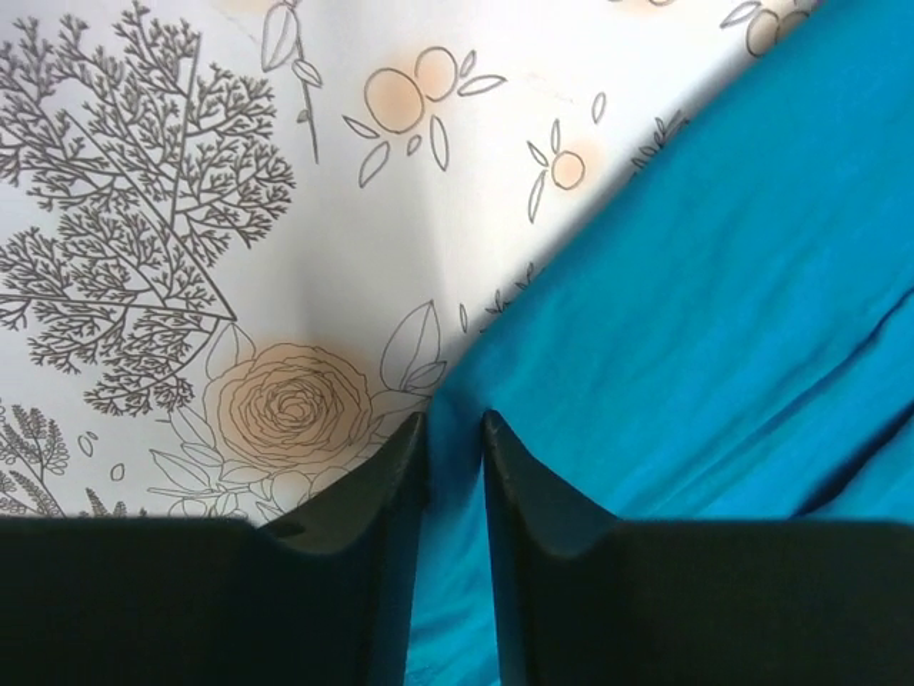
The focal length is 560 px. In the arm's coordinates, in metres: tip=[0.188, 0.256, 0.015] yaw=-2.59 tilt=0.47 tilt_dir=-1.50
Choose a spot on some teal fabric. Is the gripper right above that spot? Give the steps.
Teal fabric: pixel (706, 356)
Where the gripper would land: (452, 421)
Offset right in the image ≈ 0.073 m
Offset up in the image ≈ 0.012 m
Image right, in the arm's axes = (cos(yaw), sin(yaw)) = (cos(-2.59), sin(-2.59)) = (-0.852, -0.524)
Image up, in the arm's axes = (-sin(yaw), cos(yaw)) = (0.524, -0.852)
Move = offset right × image right + offset up × image up = 0.073 × (-0.852, -0.524) + 0.012 × (0.524, -0.852) = (-0.056, -0.048) m
Goal = tip + move = (0.188, 0.256) + (-0.056, -0.048) = (0.132, 0.208) m
Length of the move = √((-0.056)² + (-0.048)²) = 0.074 m
Lined up (within 0.02 m)? 0.074 ≥ 0.02, so no
